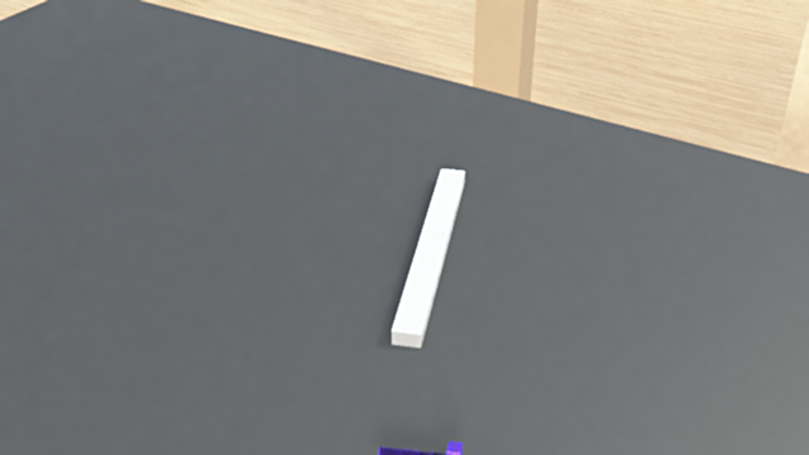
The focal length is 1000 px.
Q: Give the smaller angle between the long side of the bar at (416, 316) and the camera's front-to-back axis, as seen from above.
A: Roughly 11 deg
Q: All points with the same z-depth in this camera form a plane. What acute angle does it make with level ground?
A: Roughly 56 deg
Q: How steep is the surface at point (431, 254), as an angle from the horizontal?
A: Roughly 0 deg
